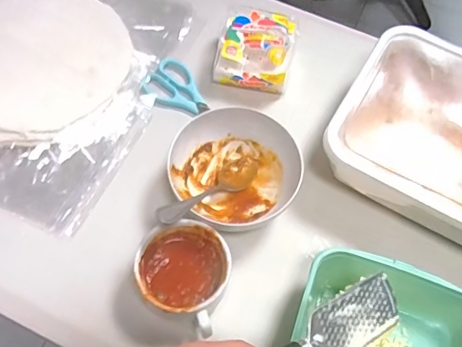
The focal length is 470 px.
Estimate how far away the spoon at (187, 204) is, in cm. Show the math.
Opposite edges: (157, 221), (258, 165)
Real size parallel to the image plane ≈ 13.5 cm
Size in pixels = sqrt((258 - 157)^2 + (221 - 165)^2) = 115 px
Depth = focal length * real size / size in pixels = 470 * 13.5 / 115 = 55.2 cm
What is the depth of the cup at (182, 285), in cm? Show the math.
Opposite edges: (197, 221), (197, 336)
Real size parallel to the image plane ≈ 12.8 cm
Size in pixels = 336 - 221 = 115 px
Depth = focal length * real size / size in pixels = 470 * 12.8 / 115 = 52.3 cm
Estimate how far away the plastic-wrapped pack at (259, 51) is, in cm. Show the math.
Opposite edges: (263, 10), (247, 89)
Real size parallel to the image plane ≈ 11.5 cm
Size in pixels = sqrt((263 - 247)^2 + (89 - 10)^2) = 81 px
Depth = focal length * real size / size in pixels = 470 * 11.5 / 81 = 66.7 cm
